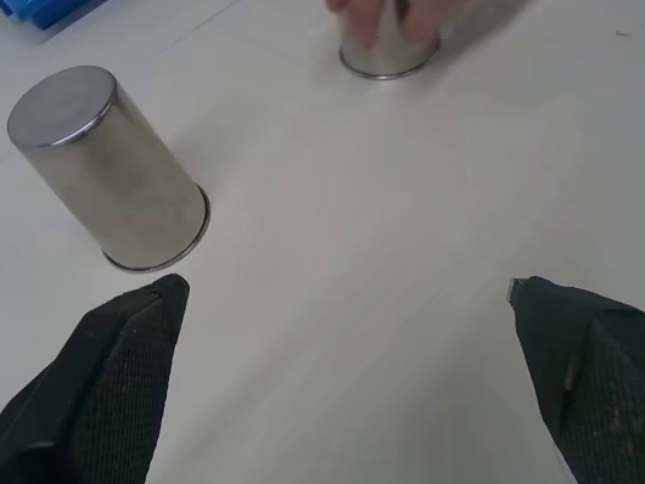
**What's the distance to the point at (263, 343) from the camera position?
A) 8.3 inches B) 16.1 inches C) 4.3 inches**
A

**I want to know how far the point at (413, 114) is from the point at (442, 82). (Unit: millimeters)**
29 millimeters

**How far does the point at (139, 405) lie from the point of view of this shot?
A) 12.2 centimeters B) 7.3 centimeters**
B

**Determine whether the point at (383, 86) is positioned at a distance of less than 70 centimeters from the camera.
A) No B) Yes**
B

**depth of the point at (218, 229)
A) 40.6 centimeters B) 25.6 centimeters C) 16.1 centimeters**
B

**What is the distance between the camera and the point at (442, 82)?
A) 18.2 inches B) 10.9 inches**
B

